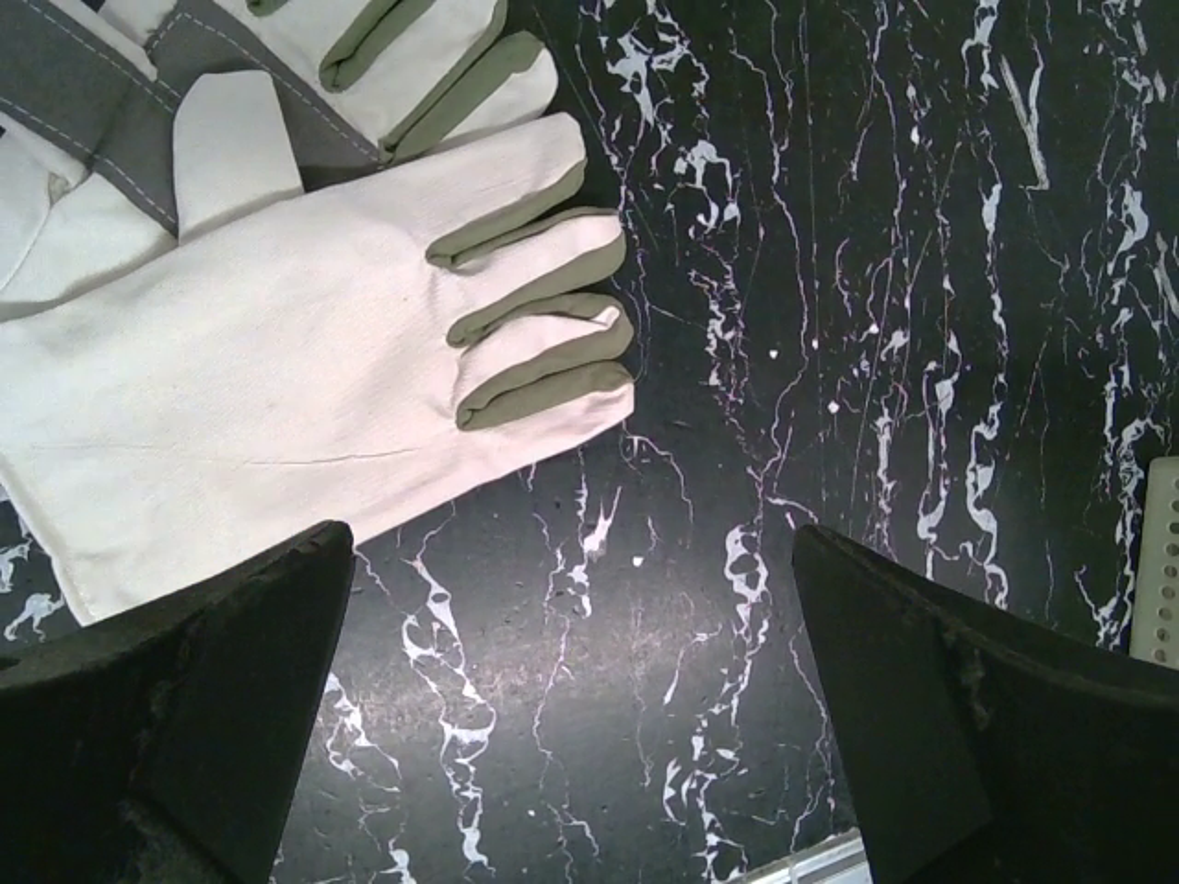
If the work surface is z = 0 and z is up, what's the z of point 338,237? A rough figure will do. around 23 mm
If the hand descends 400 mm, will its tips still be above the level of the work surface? nope
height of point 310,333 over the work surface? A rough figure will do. around 16 mm
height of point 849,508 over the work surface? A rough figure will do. around 0 mm
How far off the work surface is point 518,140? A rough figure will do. around 17 mm
